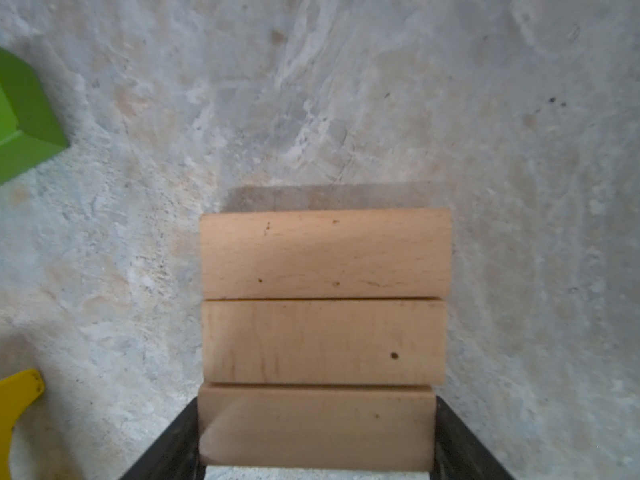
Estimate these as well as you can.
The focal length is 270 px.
Kindly provide the distance between the plain tan wooden bar at column 317, row 424 and the surface at column 403, row 381. In millimetres, please. Answer in JSON.

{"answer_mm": 28}

what depth is the plain tan wooden bar at column 317, row 424 at
In millimetres, please. Answer in JSON.

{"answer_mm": 78}

If I'm looking through this camera, how far away is the surface at column 403, row 381, in millimetres? Answer in JSON.

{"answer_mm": 79}

